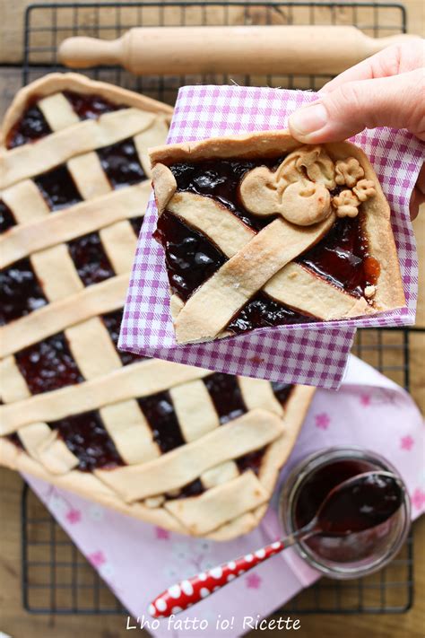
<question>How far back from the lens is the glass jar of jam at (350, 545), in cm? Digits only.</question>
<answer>65.1</answer>
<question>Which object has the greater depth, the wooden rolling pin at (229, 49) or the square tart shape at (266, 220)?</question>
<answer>wooden rolling pin</answer>
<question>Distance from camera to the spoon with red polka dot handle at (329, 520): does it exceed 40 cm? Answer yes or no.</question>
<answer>Yes</answer>
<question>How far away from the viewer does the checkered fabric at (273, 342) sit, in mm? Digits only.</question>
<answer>562</answer>
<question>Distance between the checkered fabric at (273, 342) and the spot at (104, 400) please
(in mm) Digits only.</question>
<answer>139</answer>
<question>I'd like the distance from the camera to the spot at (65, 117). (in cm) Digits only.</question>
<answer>66.8</answer>
